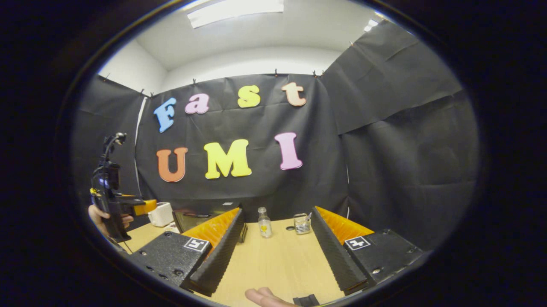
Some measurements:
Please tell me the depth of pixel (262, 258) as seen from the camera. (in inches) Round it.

From where the picture was taken, pixel (262, 258) is about 16 inches away.

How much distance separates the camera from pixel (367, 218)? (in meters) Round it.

Along the camera's viewing axis, pixel (367, 218) is 0.66 meters out.

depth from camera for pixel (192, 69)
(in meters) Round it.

From the viewpoint of this photo, pixel (192, 69) is 1.12 meters away.

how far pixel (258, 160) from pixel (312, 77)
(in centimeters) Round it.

From pixel (258, 160) to pixel (312, 77) it is 106 centimeters.

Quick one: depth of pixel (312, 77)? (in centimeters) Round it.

Relative to the camera, pixel (312, 77) sits at a depth of 111 centimeters.

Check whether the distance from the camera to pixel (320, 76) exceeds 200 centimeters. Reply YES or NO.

NO.

